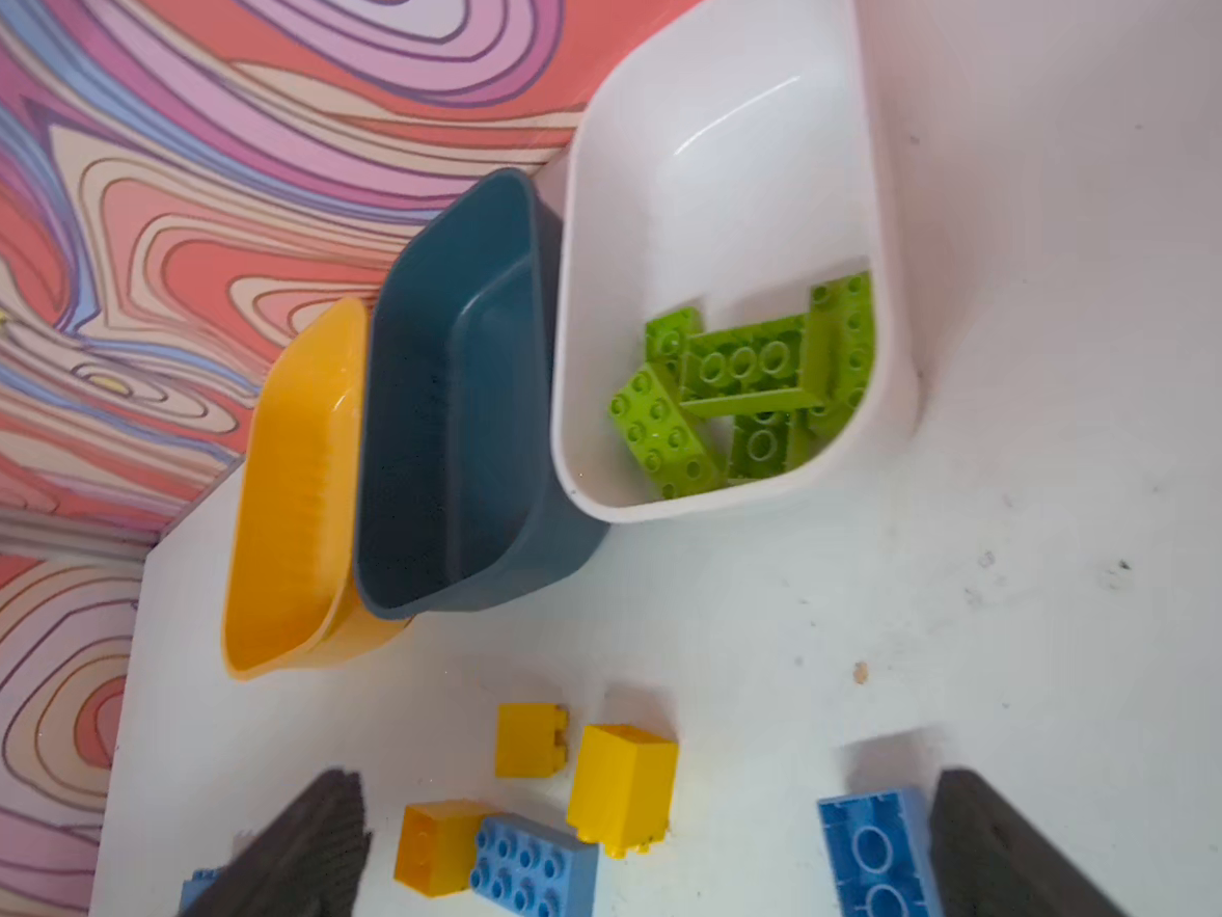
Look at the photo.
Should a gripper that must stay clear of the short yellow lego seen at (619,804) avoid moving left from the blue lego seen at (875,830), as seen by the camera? Yes.
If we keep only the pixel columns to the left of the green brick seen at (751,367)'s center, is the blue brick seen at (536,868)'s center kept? Yes.
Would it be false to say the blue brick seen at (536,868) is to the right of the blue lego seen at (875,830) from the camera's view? Yes.
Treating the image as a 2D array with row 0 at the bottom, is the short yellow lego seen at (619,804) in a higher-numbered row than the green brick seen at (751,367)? No.
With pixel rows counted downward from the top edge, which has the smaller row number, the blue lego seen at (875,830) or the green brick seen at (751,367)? The green brick.
